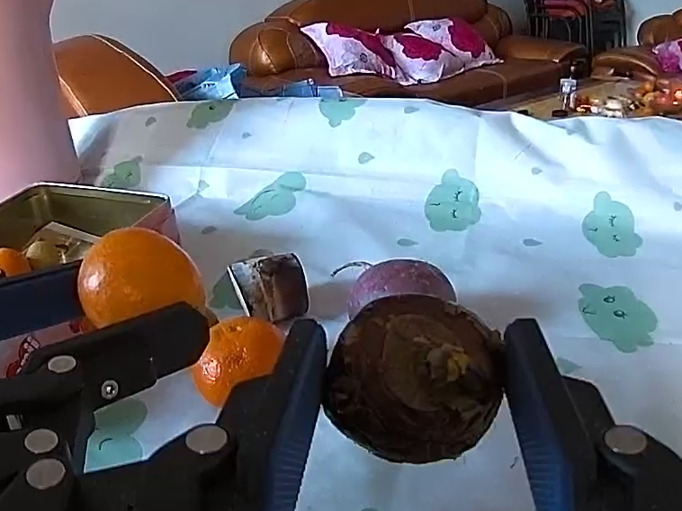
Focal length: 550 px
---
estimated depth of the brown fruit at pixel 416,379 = 4.2 inches
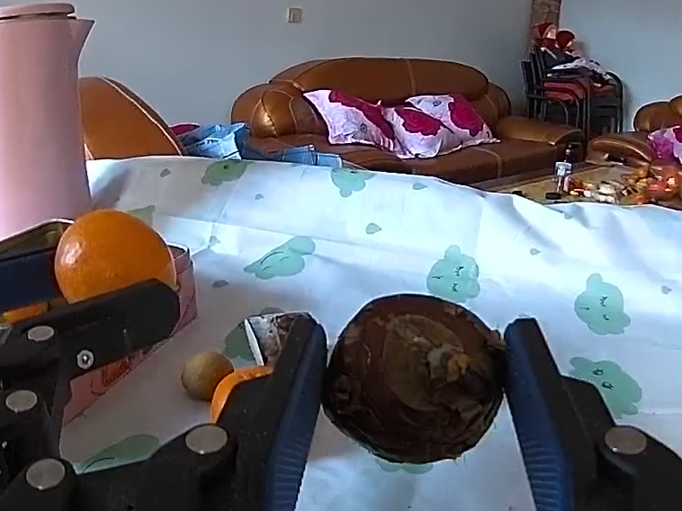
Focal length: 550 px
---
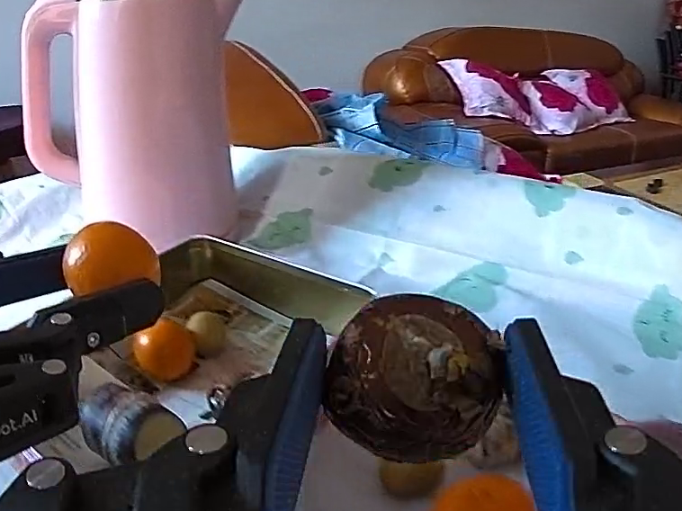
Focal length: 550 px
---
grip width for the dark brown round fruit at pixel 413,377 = 1.5 inches
